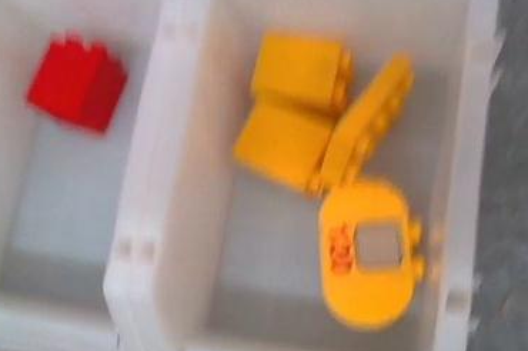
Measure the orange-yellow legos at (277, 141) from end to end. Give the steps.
Actual size ≈ 3.9 cm
Edges: (242, 128), (322, 157)
Apparent size = √((322 − 242)² + (157 − 128)²) = 85 px
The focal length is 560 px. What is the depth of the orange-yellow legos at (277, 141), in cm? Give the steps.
Depth = focal length × actual size ÷ apparent size = 560 × 3.9 ÷ 85 = 25.7 cm
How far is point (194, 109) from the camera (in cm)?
22.0
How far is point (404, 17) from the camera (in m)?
0.239
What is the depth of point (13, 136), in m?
0.295
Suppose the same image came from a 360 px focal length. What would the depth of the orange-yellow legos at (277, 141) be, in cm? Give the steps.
Depth = focal length × actual size ÷ apparent size = 360 × 3.9 ÷ 85 = 16.5 cm
